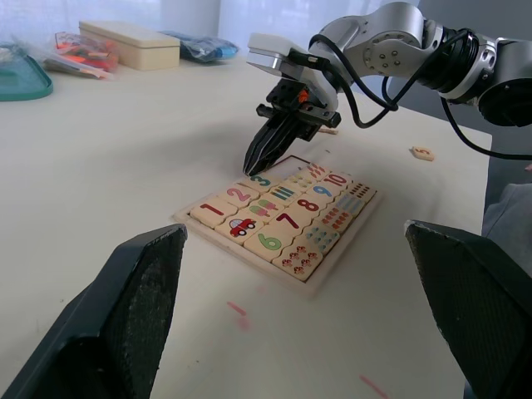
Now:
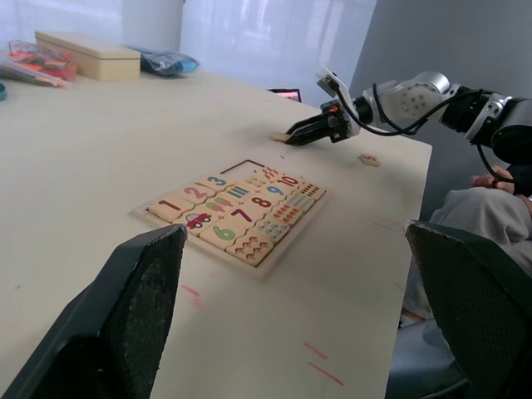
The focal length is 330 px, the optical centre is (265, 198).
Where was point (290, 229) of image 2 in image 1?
[340, 237]
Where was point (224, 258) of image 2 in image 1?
[270, 272]
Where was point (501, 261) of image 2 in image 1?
on the gripper
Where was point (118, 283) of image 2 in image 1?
on the gripper
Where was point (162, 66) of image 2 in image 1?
[201, 53]
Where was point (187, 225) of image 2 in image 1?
[229, 232]
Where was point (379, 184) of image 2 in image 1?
[435, 182]
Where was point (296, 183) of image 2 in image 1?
[344, 182]
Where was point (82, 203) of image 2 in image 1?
[124, 206]
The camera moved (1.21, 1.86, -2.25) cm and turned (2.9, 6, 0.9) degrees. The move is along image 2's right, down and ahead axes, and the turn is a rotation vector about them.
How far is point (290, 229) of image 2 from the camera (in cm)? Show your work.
Same point in image 1: (340, 237)
Lens distortion: small
Without the rotation = (340, 237) rotated by (-2.9, -6, -0.9) degrees = (305, 252)
Disparity in y = 252 − 229 = 23 px
Pixels from centre = 252 − 198 = 54 px
Depth = (focal length × move down − pixels from centre × move ahead) ÷ disparity = (330 × 1.86 − 54 × (-2.25)) ÷ 23 = (613.8 − (-121.5)) ÷ 23 = 735.3 ÷ 23 = 32.0 cm
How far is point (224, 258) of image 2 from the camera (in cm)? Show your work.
Same point in image 1: (270, 272)
Lens distortion: small
Without the rotation = (270, 272) rotated by (-2.9, -6, -0.9) degrees = (237, 290)
Disparity in y = 290 − 258 = 32 px
Pixels from centre = 290 − 198 = 92 px
Depth = (focal length × move down − pixels from centre × move ahead) ÷ disparity = (330 × 1.86 − 92 × (-2.25)) ÷ 32 = (613.8 − (-207)) ÷ 32 = 820.8 ÷ 32 = 25.6 cm
